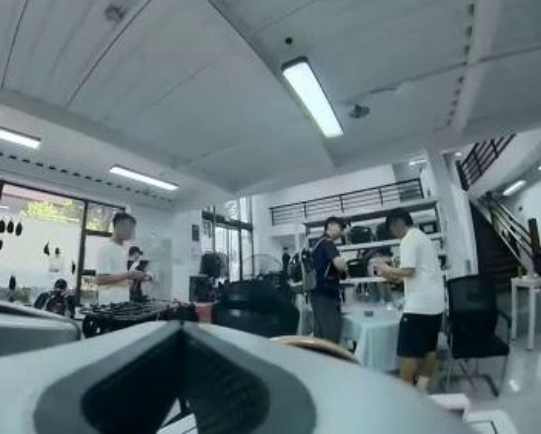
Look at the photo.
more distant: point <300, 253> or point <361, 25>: point <300, 253>
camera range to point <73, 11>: 0.88 metres
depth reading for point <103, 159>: 2.91 metres
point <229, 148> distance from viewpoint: 3.21 metres
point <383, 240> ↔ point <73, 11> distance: 3.91 metres
